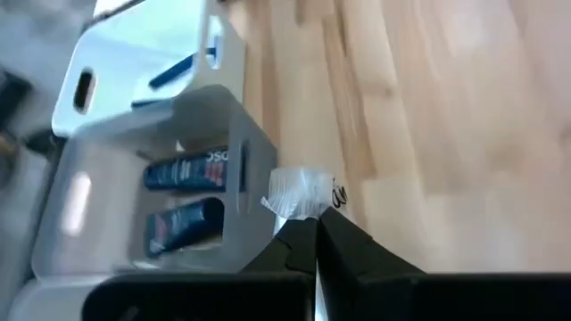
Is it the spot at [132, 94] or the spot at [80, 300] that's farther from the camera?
The spot at [132, 94]

